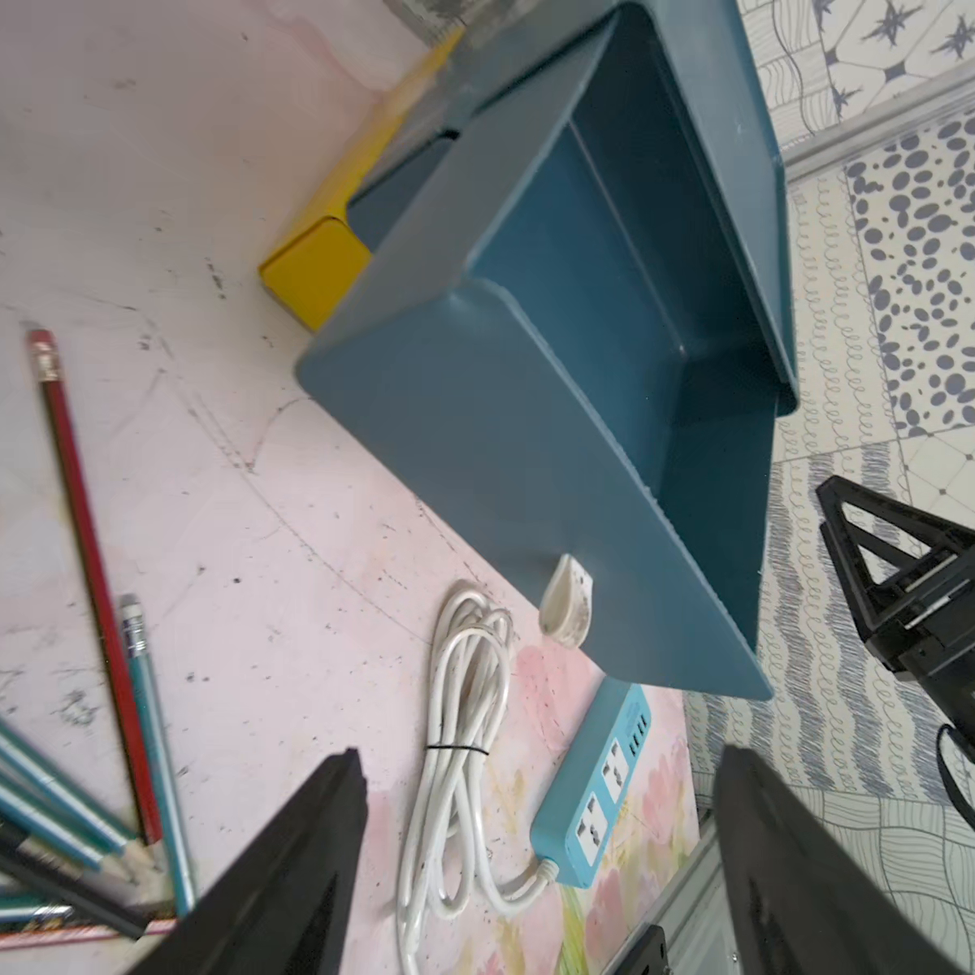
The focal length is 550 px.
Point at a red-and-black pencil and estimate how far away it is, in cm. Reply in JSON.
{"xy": [45, 353], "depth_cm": 21.2}
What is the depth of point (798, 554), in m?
0.656
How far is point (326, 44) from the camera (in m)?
0.361
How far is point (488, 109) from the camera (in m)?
0.193
